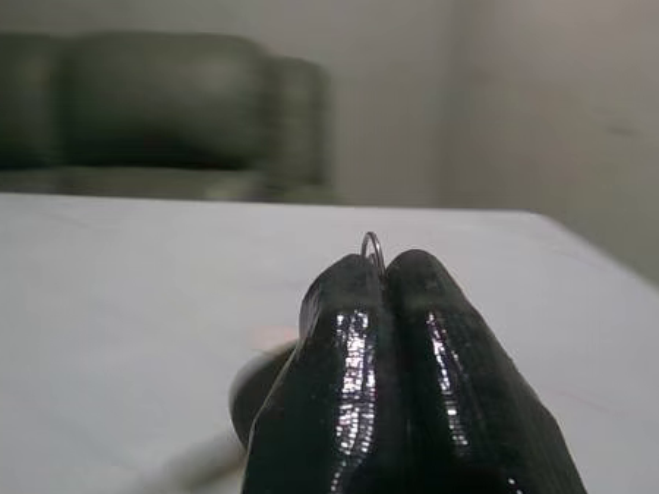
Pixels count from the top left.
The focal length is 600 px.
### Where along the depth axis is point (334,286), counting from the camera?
0.084 metres

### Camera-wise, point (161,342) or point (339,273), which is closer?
point (339,273)

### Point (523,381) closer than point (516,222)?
yes

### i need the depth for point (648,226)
0.829 metres

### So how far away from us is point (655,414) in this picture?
0.376 metres

